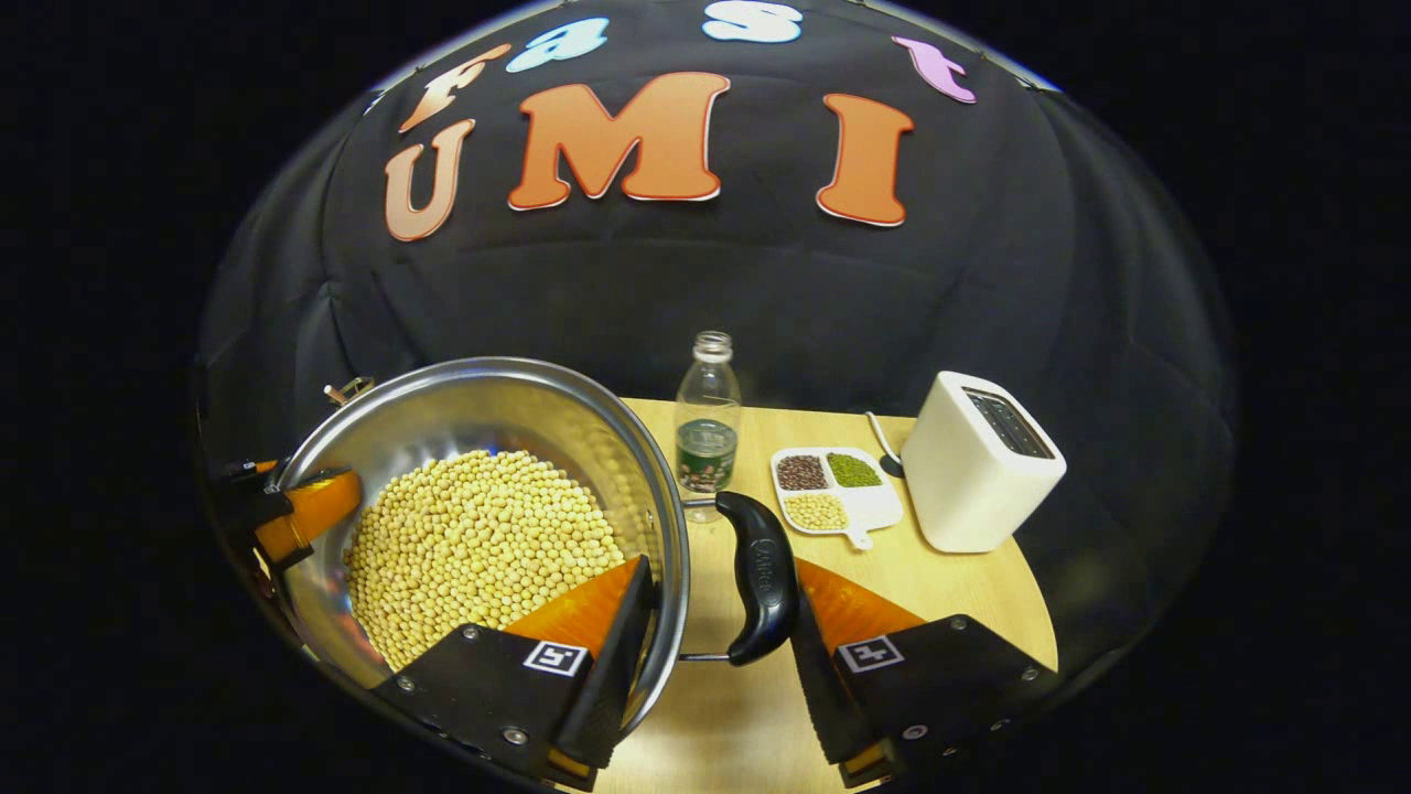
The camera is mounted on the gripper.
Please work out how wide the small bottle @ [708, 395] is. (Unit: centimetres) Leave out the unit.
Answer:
5.5
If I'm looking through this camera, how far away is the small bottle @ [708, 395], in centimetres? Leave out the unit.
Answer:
29.1
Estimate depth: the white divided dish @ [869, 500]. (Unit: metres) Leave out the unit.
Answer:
0.382
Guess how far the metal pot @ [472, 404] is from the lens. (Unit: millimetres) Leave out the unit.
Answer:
205
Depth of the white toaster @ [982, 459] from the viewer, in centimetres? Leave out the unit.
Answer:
26.1
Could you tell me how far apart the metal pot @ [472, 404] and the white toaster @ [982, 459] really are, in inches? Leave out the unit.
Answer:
17.2
